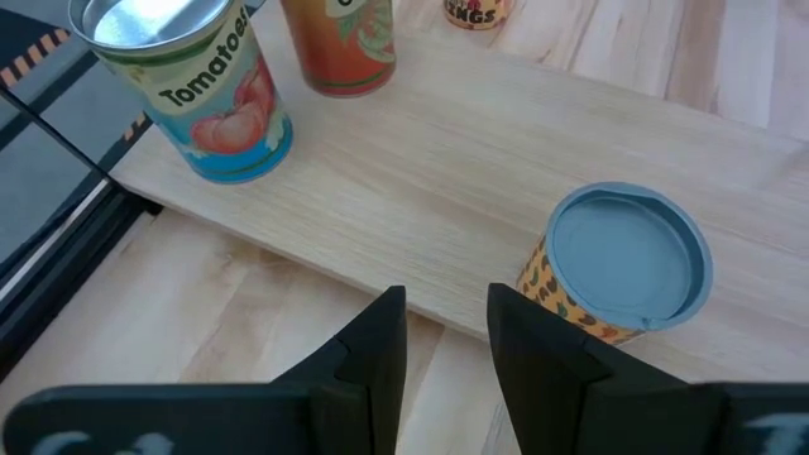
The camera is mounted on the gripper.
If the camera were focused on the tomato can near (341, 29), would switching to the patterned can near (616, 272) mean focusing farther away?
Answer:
no
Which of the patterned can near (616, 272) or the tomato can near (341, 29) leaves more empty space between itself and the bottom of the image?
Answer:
the tomato can
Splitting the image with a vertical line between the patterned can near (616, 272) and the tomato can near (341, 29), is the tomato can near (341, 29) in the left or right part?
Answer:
left
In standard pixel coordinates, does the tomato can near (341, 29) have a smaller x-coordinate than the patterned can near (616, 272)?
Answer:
yes
